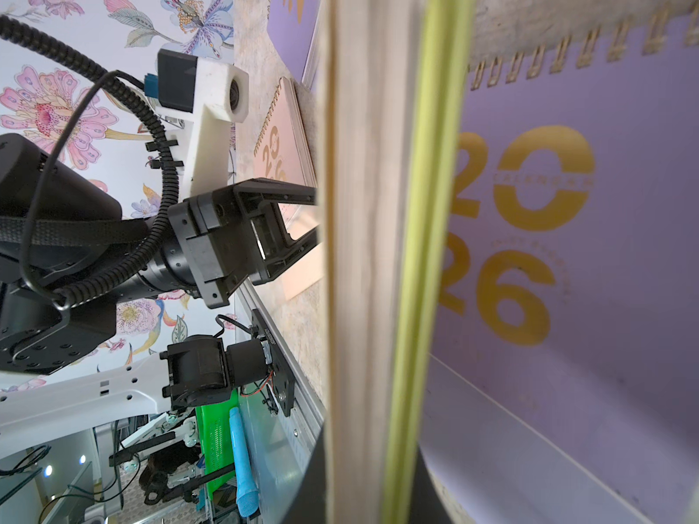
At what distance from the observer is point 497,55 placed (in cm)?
13.2

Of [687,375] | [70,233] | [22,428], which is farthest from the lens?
[22,428]

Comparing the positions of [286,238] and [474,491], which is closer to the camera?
[474,491]

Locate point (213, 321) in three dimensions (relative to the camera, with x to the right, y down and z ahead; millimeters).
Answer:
(-348, 141, 763)

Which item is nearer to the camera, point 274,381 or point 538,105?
point 538,105

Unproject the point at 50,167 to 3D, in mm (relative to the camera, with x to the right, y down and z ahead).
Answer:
(-160, -47, 158)

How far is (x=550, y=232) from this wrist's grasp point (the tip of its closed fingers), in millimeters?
94

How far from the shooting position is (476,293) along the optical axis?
0.139 meters

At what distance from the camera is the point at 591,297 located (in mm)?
100

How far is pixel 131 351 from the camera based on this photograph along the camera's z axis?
2.243 ft

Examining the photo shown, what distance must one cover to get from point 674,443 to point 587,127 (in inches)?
3.67

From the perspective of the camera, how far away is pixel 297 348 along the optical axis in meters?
0.406

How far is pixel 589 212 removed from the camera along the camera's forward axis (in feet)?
0.318

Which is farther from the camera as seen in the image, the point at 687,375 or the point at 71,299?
the point at 71,299

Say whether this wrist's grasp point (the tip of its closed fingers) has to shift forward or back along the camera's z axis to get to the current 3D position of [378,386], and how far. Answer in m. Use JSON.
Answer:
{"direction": "back", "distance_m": 0.042}

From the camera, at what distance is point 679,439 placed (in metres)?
0.085

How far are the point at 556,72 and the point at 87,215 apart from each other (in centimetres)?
24.4

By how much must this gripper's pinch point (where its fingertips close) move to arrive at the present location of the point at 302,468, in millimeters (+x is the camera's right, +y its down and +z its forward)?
(-70, 227, 333)

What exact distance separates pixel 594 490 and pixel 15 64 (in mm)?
800

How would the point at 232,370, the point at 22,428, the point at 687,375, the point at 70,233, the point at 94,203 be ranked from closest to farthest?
1. the point at 687,375
2. the point at 70,233
3. the point at 94,203
4. the point at 22,428
5. the point at 232,370

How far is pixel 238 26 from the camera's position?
0.499 meters

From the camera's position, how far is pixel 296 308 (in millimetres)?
392

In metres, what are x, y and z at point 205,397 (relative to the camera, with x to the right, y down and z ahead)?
(-0.198, 0.173, 0.414)

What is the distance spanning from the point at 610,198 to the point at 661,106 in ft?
0.084

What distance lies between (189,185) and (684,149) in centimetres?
22.6

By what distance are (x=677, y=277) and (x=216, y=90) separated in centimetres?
22.1

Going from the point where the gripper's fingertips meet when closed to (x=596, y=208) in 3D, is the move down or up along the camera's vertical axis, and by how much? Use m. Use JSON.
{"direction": "up", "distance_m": 0.064}
